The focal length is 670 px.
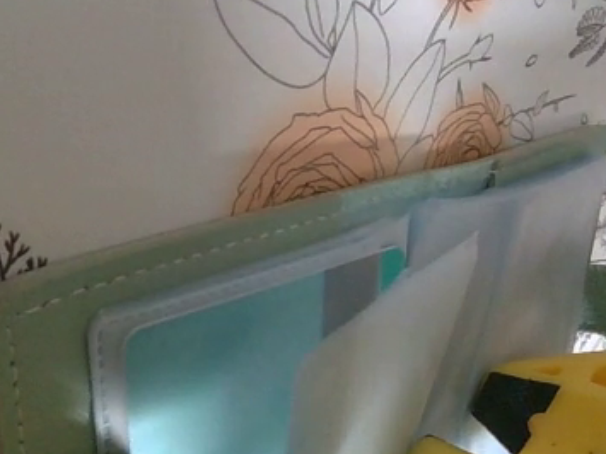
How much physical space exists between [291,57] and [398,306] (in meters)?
0.049

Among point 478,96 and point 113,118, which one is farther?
point 478,96

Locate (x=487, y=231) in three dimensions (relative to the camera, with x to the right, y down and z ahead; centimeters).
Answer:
(3.6, 0.1, 13.5)

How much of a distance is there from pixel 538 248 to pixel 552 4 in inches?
2.04

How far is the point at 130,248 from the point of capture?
3.35 inches

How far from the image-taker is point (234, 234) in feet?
0.311

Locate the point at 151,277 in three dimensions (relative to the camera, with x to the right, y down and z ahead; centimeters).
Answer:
(-2.0, 0.7, 8.6)

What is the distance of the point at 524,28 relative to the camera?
0.456 feet

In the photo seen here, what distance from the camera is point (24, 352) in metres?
0.077

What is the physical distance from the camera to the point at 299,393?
0.358 feet

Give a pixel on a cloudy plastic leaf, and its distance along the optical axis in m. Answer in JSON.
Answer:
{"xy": [372, 364], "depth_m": 0.119}

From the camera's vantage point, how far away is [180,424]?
0.094m

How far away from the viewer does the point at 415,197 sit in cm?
12.2

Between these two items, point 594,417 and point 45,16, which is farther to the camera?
point 594,417

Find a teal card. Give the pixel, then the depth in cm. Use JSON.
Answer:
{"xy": [210, 398], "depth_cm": 9.7}

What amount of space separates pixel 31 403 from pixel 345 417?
0.057m

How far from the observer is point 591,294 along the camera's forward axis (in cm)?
19.7

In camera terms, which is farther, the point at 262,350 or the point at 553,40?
the point at 553,40

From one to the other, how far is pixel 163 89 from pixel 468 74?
6.9cm
